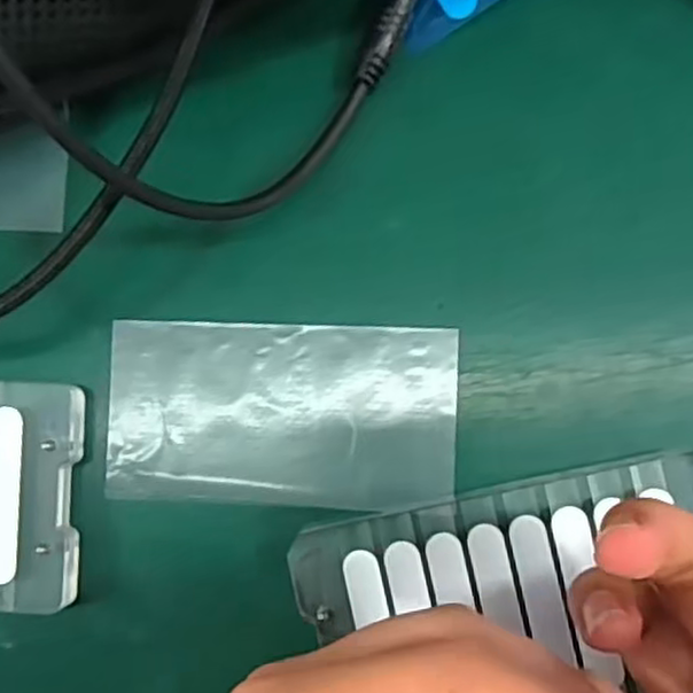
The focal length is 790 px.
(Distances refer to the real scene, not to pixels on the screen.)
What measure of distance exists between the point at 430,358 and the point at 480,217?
44 mm

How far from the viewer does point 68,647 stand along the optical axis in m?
0.23

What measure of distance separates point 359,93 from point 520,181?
55 millimetres

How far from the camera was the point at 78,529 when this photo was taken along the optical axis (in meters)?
0.23

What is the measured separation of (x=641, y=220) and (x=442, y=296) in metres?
0.06

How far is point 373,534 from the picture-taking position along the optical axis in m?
0.22

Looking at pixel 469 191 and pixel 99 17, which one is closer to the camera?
pixel 99 17

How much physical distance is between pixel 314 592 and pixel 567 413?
3.62 inches

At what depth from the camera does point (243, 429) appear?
0.24m

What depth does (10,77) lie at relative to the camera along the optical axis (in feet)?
0.58

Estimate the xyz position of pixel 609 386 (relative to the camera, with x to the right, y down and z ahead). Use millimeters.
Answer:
(78, 13, 242)

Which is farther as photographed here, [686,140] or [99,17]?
[686,140]

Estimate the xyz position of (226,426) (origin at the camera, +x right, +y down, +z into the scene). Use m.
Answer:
(-0.037, 0.025, 0.239)

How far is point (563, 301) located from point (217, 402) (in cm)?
10.9

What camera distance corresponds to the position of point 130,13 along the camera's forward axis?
22.0 cm

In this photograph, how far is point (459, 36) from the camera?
25.0cm

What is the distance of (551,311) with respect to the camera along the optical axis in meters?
0.24

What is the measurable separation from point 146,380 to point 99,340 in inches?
0.77

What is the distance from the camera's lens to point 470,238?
0.797 ft

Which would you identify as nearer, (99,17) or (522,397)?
(99,17)

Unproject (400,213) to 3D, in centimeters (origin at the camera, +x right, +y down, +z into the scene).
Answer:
(1.6, -3.9, 24.4)
